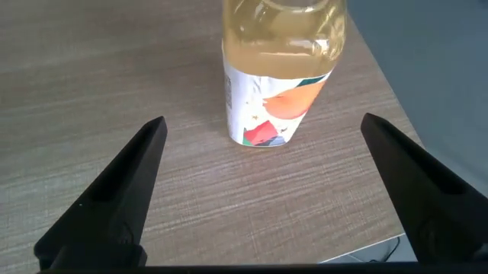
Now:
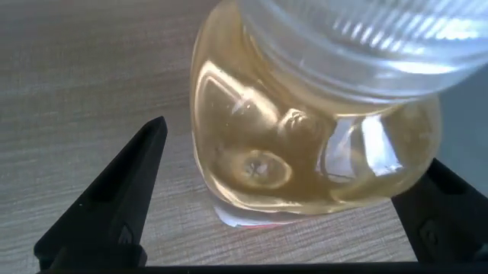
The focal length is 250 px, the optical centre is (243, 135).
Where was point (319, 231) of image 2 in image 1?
[307, 152]
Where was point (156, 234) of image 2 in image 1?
[186, 152]
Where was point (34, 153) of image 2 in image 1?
[92, 98]
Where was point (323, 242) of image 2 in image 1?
[310, 159]
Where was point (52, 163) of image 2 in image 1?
[106, 105]
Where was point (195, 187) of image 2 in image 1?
[213, 121]
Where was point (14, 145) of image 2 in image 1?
[77, 93]
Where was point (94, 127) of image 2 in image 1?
[134, 80]
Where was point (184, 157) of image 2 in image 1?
[203, 101]
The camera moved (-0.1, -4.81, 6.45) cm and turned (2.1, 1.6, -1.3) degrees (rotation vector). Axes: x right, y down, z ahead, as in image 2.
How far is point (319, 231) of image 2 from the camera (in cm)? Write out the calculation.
In image 1: (307, 152)
Lens distortion: small
Corrected for the turn = (307, 152) rotated by (-2.1, -1.6, 1.3) degrees = (299, 162)
Disparity in y = 162 - 231 = -69 px
Pixels from centre = 162 - 135 = 27 px
Depth = (focal length × move down - pixels from centre × move ahead) / disparity = (250 × (-4.81) - 27 × 6.45) / (-69) = (-1202.5 - 174.15) / (-69) = -1376.65 / (-69) = 20.0 cm
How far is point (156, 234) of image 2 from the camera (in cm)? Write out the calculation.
In image 1: (186, 152)
Lens distortion: small
Corrected for the turn = (186, 152) rotated by (-2.1, -1.6, 1.3) degrees = (178, 160)
Disparity in y = 160 - 234 = -74 px
Pixels from centre = 160 - 135 = 25 px
Depth = (focal length × move down - pixels from centre × move ahead) / disparity = (250 × (-4.81) - 25 × 6.45) / (-74) = (-1202.5 - 161.25) / (-74) = -1363.75 / (-74) = 18.4 cm
